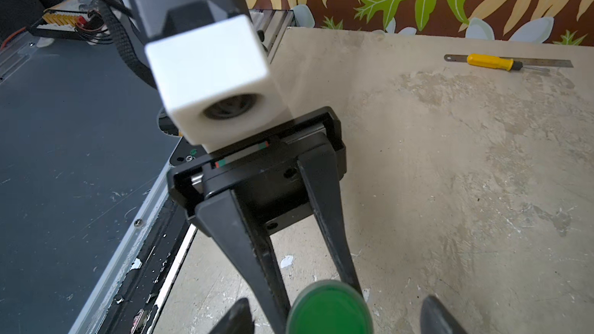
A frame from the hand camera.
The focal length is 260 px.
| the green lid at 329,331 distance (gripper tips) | 0.3 in |
